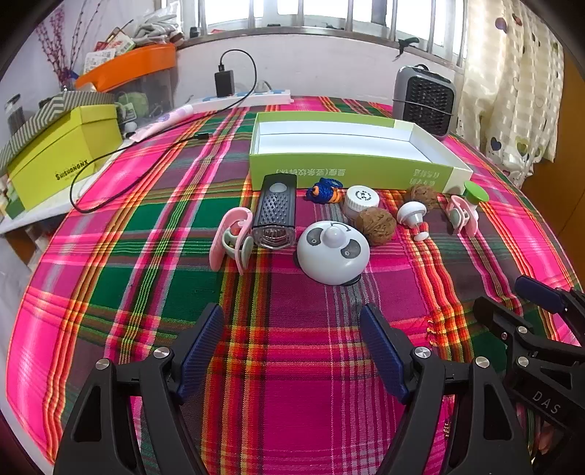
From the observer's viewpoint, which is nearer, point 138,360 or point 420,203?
point 138,360

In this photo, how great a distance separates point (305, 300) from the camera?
127 millimetres

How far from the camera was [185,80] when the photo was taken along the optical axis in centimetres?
47.8

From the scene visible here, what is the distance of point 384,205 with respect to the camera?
185 millimetres

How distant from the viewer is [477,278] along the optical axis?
0.133 m

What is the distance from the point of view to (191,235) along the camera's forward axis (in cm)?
16.1

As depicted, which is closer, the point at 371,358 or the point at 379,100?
the point at 371,358

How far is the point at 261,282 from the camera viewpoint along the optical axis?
0.134 meters

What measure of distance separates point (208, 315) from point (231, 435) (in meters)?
0.061

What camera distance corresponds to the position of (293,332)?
0.373ft

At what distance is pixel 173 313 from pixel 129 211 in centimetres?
13.8

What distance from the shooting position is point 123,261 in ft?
0.468

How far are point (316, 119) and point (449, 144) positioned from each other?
0.969 feet

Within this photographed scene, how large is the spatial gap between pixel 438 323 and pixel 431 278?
1.35 inches

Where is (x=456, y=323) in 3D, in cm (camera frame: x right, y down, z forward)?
(10.5, 4.9, 11.1)

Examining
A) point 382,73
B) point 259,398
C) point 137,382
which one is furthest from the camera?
point 382,73

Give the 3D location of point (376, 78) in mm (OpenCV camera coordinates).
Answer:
(252, -511, 501)
